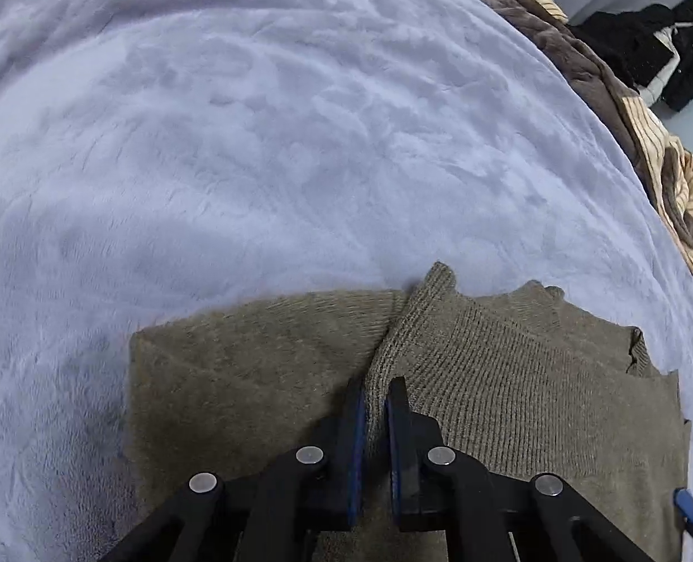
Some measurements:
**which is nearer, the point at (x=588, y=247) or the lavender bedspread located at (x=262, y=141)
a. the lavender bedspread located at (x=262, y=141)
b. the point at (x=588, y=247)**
a

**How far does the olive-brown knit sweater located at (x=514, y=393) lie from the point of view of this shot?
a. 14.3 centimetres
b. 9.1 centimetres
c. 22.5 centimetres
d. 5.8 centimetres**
a

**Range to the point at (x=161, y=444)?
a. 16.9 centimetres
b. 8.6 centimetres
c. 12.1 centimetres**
b

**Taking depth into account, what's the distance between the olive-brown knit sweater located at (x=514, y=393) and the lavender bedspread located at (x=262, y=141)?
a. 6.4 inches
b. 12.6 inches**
a

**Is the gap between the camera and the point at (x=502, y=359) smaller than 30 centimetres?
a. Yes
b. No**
a

